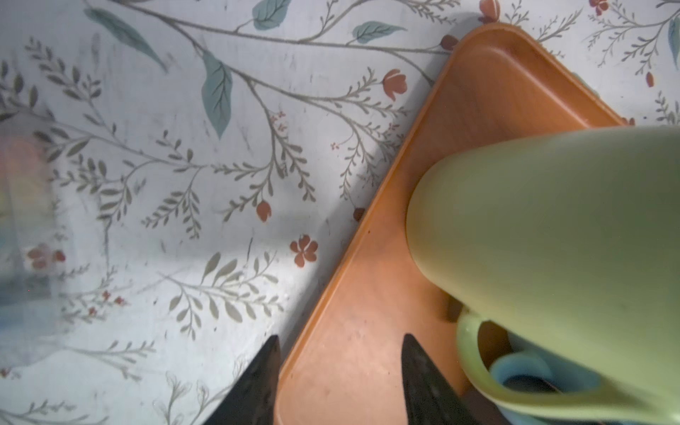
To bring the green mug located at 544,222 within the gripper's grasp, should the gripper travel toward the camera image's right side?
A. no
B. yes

B. yes

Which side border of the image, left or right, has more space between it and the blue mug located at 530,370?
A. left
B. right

A. left

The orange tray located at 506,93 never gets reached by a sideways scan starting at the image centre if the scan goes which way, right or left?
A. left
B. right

A. left

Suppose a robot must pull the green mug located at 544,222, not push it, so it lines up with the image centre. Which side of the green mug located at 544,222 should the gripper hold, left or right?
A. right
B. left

B. left

